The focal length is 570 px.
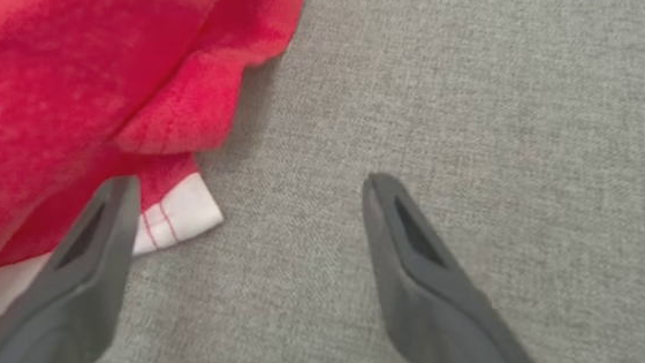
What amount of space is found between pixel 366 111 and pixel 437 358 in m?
0.075

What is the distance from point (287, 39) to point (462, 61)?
0.046 meters

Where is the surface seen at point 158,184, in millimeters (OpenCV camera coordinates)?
(-37, 1, 127)

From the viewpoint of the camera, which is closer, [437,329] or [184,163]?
[437,329]

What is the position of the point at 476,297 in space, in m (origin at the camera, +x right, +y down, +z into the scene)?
(0.021, 0.016, 0.081)

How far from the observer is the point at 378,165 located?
133 millimetres

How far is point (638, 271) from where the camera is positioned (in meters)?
0.115

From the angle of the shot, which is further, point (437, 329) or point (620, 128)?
point (620, 128)

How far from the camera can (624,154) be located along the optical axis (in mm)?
129

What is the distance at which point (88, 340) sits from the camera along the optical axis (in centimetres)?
7.9

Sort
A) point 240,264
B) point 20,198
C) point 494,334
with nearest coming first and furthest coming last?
point 494,334
point 20,198
point 240,264

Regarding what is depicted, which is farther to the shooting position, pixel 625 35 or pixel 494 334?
pixel 625 35

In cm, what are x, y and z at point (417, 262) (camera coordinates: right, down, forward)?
(1.4, 1.2, 8.7)

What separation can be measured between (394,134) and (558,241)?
0.136 feet

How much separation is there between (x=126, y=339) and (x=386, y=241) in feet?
0.201

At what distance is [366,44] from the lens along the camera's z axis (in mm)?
153

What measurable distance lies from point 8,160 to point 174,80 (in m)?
0.037

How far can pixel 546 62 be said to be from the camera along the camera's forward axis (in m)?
0.144

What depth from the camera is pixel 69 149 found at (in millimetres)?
104

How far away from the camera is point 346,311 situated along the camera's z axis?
116 millimetres

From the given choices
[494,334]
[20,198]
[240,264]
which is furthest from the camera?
[240,264]

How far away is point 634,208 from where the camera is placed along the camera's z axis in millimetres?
122

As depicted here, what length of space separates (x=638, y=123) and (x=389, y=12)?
0.068 metres
